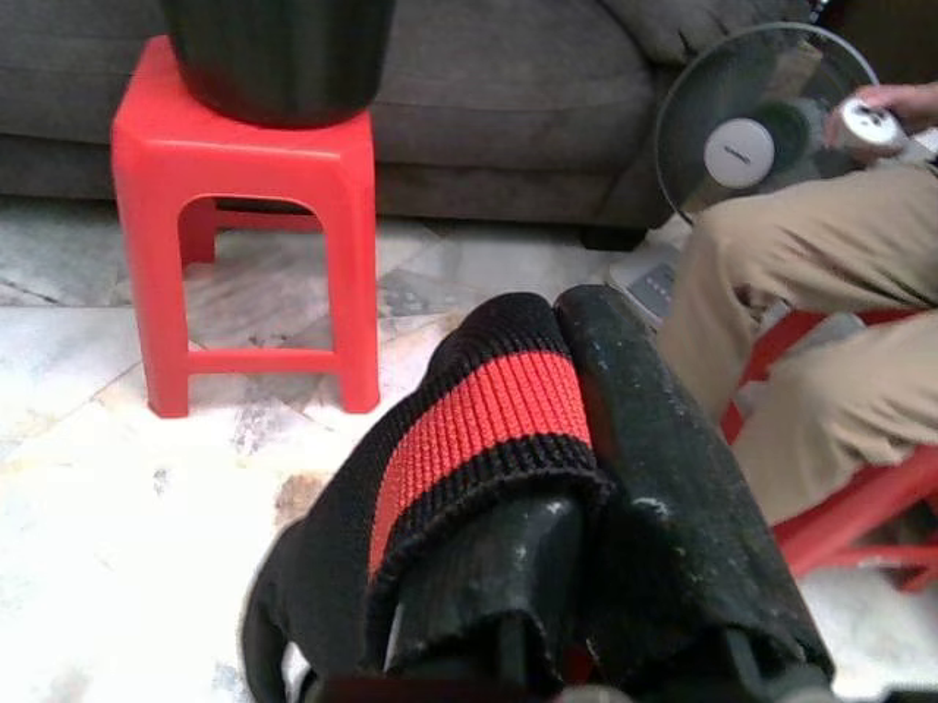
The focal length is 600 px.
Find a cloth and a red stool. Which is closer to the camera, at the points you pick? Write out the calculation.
Cloth: at (842, 245), depth ~ 68.1 cm
Red stool: at (183, 157), depth ~ 59.0 cm
Compare the depths: 59.0 < 68.1
Answer: red stool
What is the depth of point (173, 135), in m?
0.592
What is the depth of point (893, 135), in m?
0.719
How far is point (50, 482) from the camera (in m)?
0.784
